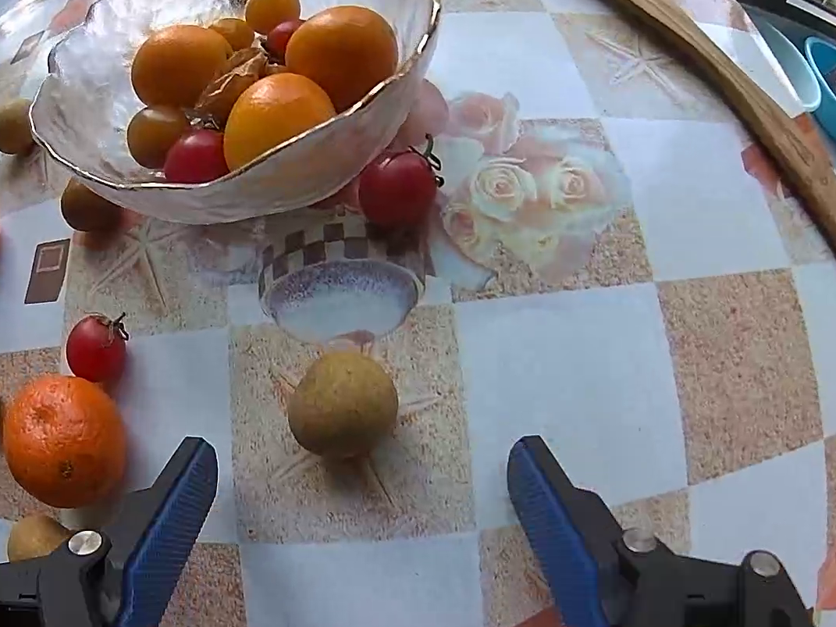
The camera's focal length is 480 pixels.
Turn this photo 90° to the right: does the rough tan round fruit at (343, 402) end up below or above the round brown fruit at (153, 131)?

below

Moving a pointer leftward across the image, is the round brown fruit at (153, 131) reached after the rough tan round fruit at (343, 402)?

yes

